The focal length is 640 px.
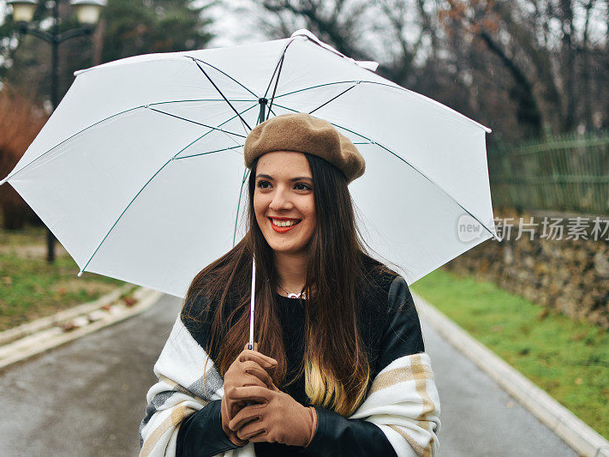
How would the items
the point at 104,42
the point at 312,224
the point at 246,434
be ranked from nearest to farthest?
the point at 246,434, the point at 312,224, the point at 104,42

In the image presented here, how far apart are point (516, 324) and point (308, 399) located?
8325mm

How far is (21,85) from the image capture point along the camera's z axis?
2465cm

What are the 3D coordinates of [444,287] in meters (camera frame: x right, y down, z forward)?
(3.20, 1.35, 14.54)

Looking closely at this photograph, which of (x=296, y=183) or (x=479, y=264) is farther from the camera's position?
(x=479, y=264)

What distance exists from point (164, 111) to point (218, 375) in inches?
44.0

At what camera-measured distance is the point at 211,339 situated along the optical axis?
83.3 inches

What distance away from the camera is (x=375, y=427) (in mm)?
1941

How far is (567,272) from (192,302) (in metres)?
8.64

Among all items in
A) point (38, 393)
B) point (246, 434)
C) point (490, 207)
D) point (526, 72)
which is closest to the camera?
point (246, 434)

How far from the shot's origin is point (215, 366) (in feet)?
6.84

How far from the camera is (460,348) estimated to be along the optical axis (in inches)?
348

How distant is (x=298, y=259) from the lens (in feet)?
7.26

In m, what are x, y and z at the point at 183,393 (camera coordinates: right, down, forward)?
(-0.39, 0.53, 2.06)

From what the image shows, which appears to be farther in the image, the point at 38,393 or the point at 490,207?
the point at 38,393

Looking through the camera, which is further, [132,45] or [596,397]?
[132,45]

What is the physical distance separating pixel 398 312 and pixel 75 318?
319 inches

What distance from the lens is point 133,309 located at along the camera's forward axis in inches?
429

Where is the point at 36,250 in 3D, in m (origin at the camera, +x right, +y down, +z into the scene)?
(-6.19, 0.51, 14.75)

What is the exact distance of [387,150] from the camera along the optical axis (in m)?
2.67

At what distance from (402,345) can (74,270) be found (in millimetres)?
11883

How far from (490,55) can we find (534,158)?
8480 millimetres

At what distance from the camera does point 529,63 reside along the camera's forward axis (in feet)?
64.8
